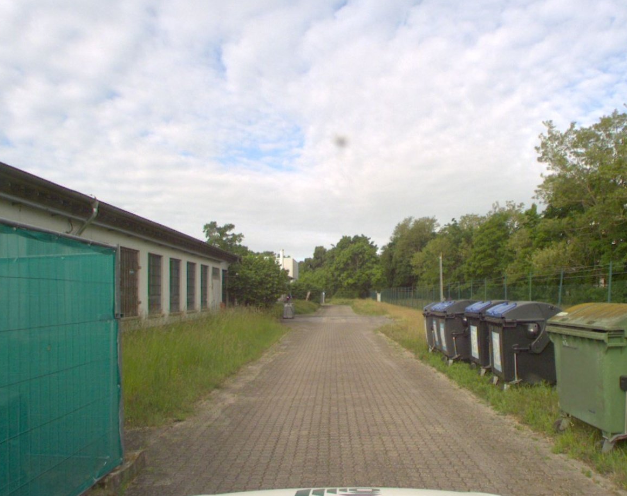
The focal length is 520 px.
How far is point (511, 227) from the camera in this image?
62.2 meters

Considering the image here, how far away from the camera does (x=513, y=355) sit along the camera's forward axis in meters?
7.71

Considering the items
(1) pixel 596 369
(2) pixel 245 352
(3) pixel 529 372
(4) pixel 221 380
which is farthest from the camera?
(2) pixel 245 352

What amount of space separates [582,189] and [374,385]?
37.4 meters

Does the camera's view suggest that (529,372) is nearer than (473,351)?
Yes

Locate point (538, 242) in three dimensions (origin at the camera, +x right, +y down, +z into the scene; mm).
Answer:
(21365, -440, 48859)

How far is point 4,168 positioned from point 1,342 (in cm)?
850

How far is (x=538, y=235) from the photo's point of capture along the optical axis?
48421mm

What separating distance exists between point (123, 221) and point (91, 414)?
13405 mm

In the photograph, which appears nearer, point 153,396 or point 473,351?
point 153,396

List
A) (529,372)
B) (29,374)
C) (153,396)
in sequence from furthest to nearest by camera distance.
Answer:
(529,372) → (153,396) → (29,374)

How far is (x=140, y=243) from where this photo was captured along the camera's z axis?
724 inches

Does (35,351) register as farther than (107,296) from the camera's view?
No

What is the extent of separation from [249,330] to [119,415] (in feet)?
39.1

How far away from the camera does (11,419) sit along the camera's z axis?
2.97 meters

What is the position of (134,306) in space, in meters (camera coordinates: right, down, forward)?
(-6.02, 1.98, 17.82)

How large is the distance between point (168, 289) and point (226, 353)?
34.2ft

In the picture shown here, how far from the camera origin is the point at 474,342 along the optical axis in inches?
388

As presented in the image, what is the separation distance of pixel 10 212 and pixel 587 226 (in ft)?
124

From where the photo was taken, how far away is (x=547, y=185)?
38.7 meters

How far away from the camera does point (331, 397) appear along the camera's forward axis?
312 inches

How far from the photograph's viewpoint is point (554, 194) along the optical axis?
39.1m

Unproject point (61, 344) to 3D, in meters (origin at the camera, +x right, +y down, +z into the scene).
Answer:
(-1.70, 0.66, 3.56)
